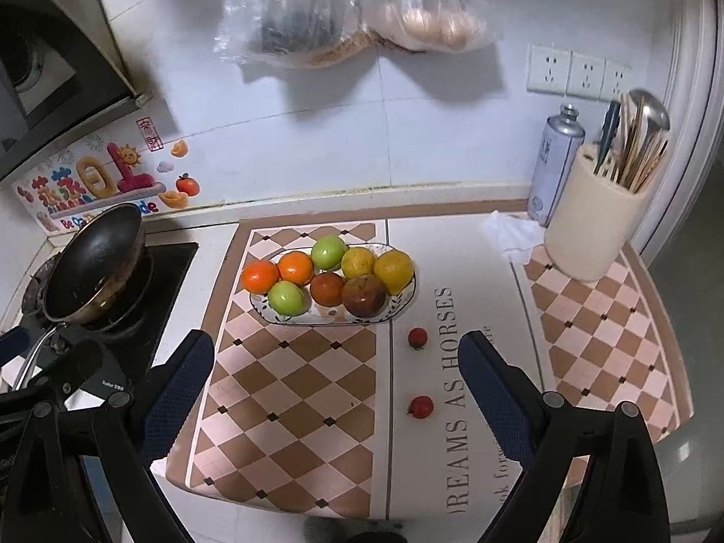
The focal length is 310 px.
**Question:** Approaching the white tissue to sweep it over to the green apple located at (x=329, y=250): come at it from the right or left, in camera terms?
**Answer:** right

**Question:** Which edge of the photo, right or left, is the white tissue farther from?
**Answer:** left

